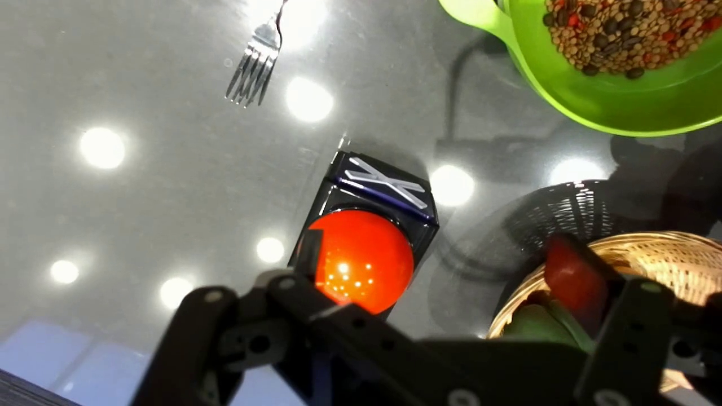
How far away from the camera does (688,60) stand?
11.94 inches

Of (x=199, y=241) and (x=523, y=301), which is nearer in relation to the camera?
(x=523, y=301)

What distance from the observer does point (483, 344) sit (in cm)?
9.5

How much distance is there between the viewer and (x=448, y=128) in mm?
356

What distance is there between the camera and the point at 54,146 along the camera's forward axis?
39.5cm

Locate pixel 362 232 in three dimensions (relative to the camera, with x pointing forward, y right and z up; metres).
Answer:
(0.298, 0.000, -0.021)

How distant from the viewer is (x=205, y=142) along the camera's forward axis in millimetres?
381

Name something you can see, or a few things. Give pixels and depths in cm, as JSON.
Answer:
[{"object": "big orange-red dome button", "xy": [367, 260], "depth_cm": 29.2}, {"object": "fork", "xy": [257, 62], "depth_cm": 34.9}]

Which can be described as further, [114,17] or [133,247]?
[133,247]

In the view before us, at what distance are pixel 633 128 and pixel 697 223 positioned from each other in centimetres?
17.0

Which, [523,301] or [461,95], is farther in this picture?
[523,301]

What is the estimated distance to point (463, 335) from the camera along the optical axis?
1.446 feet

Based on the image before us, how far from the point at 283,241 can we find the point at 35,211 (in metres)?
0.26

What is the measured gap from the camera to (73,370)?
0.51 metres

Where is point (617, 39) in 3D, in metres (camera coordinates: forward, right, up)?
(0.310, 0.191, 0.122)

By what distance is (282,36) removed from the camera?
339mm

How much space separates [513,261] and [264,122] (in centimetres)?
26.7

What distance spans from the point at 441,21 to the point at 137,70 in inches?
10.26
